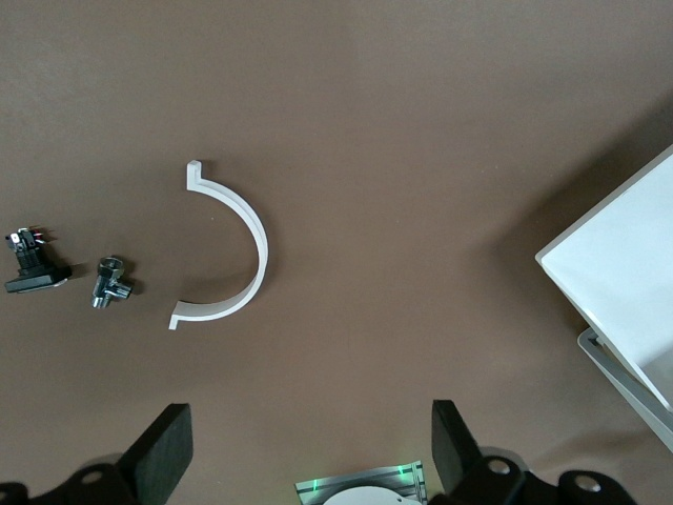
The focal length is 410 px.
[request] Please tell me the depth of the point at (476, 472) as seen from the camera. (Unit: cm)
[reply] It's about 10.3 cm away.
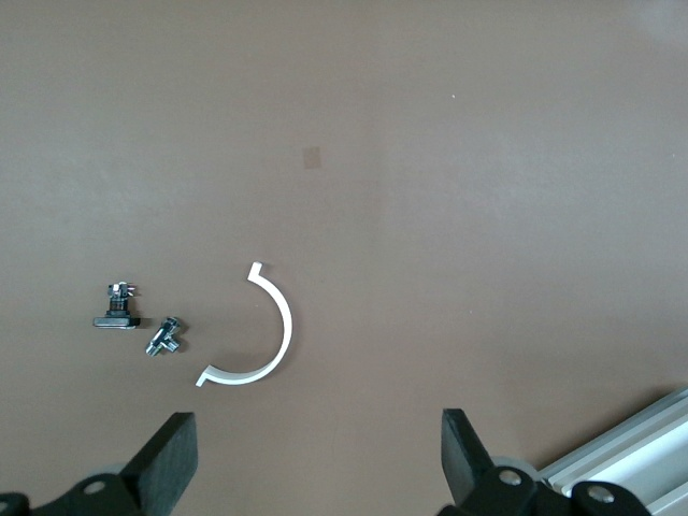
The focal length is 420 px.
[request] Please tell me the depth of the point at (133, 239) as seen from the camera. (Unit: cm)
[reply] It's about 59.4 cm away.
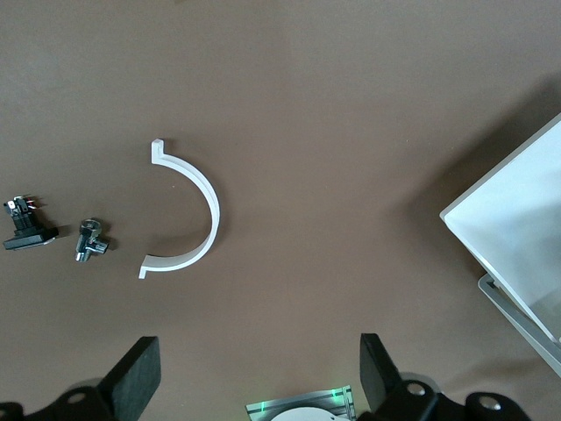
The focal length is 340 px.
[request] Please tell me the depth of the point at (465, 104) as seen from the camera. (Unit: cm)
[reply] It's about 41.9 cm away.
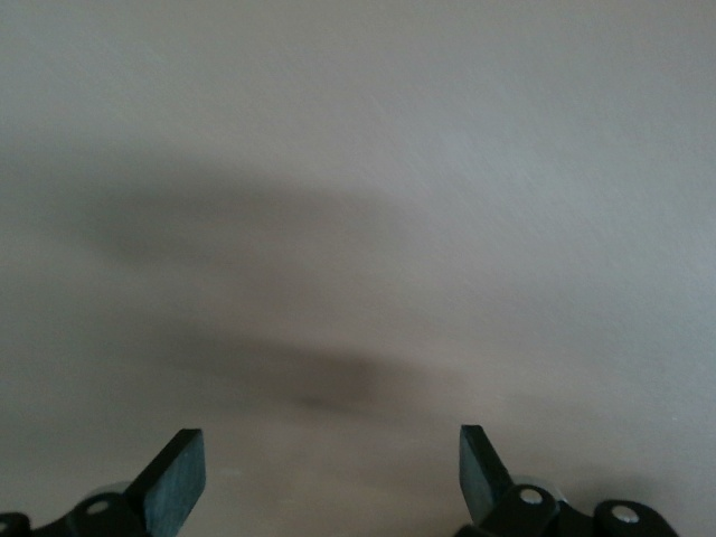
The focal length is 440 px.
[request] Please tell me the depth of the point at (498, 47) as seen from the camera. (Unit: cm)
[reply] It's about 17.2 cm away.
